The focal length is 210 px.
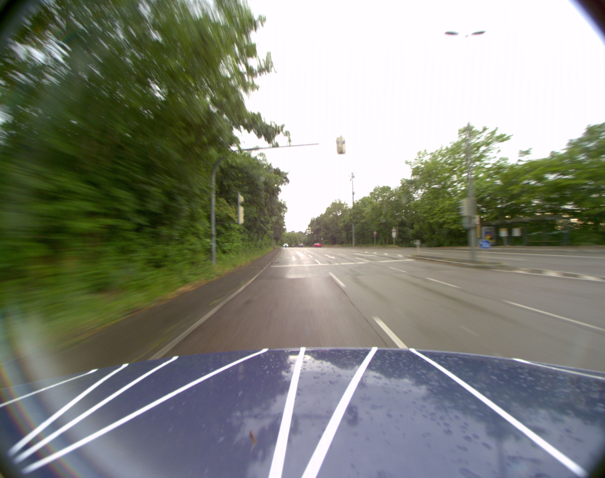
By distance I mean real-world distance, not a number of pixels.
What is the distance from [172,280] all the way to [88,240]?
2087 mm

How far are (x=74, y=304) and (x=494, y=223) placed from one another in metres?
32.2

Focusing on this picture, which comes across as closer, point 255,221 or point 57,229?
point 57,229

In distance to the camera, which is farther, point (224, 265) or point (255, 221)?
point (255, 221)

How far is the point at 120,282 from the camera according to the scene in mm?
4859

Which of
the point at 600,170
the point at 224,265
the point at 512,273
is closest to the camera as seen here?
the point at 512,273

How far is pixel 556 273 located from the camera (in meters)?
7.13

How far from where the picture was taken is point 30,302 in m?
3.43

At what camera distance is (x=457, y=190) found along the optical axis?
1106 inches

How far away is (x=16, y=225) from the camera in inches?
131

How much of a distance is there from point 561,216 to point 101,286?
94.9 feet

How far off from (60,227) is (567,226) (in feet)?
99.0

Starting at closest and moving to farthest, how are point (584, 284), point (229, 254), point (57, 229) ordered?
point (57, 229) < point (584, 284) < point (229, 254)

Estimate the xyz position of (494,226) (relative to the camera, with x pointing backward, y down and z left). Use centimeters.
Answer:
(-2355, -166, -2120)

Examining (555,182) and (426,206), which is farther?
(426,206)

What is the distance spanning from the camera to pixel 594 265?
27.9ft

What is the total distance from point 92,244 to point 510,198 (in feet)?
103

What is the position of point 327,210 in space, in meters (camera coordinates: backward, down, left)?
(-75.08, -11.03, -8.27)

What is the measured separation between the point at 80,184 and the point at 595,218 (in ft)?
103

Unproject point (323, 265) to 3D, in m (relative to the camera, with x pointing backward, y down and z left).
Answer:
(-11.53, 1.29, -1.07)

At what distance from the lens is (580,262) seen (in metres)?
9.26

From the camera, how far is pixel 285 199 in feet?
144

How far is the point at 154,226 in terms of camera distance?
8.37 metres
